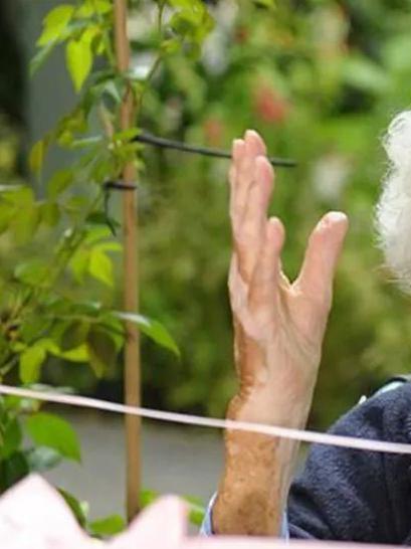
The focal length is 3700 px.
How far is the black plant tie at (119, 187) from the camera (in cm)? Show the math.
Opposite edges: (134, 184), (112, 233)
Physical size ≈ 7.1 cm
Size in pixels = √((134 − 112)² + (233 − 184)²) = 54 px
Distance = focal length × physical size ÷ size in pixels = 3700 × 7.1 ÷ 54 = 486.5 cm
